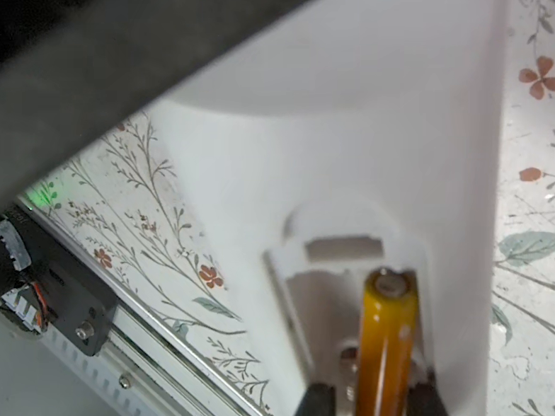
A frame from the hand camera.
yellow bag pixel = Not in the image.
